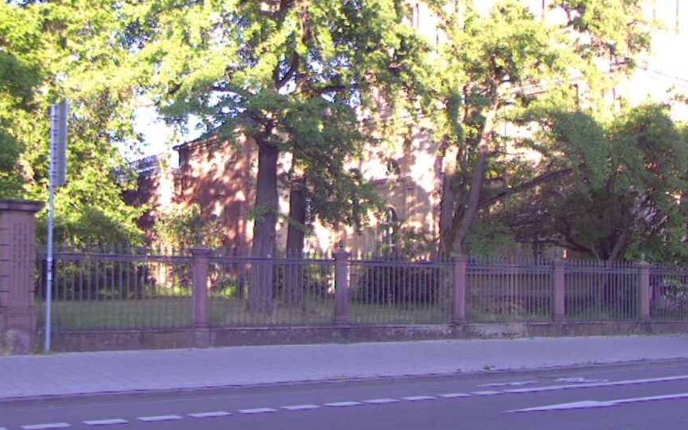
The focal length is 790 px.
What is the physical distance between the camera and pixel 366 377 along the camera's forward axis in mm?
13156

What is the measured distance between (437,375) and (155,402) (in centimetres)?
603

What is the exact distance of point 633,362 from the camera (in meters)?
17.3

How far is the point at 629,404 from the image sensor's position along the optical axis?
1047cm

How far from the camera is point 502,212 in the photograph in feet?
103

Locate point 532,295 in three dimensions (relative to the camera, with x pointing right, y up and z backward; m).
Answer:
(7.52, -3.23, -33.98)

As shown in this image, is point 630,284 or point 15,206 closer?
point 15,206

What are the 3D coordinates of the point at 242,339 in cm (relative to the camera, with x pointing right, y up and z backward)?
(-218, -256, -1667)

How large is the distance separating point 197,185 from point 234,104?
32.3m

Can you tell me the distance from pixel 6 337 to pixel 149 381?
428 cm

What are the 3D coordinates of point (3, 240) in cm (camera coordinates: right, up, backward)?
(-624, -42, -1376)

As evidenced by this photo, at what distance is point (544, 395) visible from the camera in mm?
11442

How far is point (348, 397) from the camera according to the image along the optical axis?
1065cm

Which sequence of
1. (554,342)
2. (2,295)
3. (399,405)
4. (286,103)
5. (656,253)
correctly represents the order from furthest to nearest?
(656,253)
(554,342)
(286,103)
(2,295)
(399,405)

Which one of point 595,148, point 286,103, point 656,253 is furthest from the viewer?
point 656,253

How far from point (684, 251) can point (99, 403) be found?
23196mm

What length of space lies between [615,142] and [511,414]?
1590cm

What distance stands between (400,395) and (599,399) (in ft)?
8.36

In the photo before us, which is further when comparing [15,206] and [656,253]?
[656,253]

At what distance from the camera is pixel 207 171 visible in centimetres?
4840

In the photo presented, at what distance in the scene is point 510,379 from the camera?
43.8 ft

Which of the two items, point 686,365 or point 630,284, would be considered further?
point 630,284

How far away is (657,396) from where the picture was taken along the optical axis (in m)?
11.4
